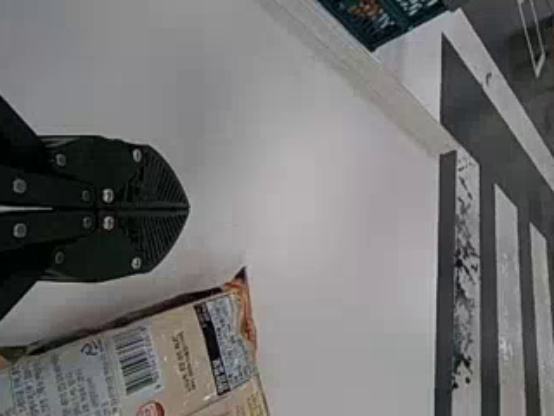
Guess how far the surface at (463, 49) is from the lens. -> 302.9 cm
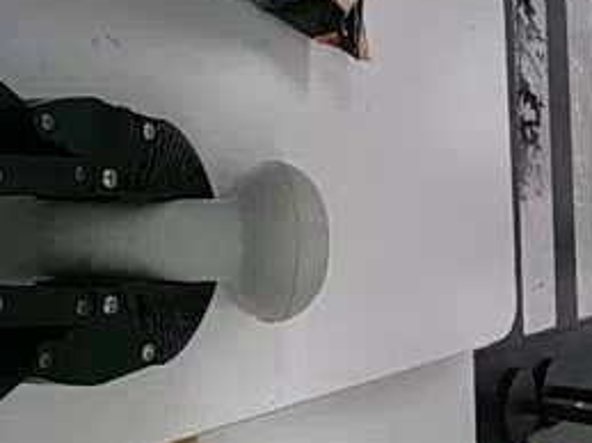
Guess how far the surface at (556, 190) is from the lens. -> 249.3 cm
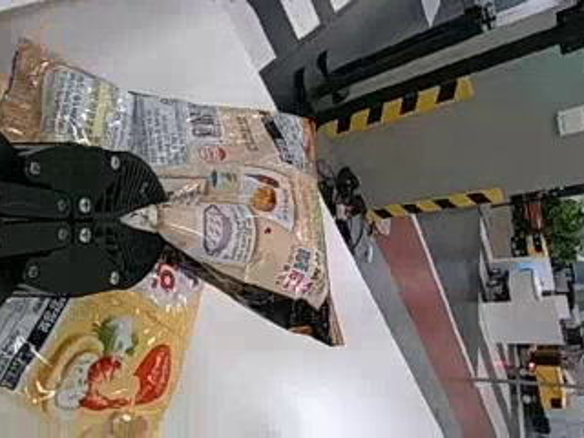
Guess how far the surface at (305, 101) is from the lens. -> 216.0 cm
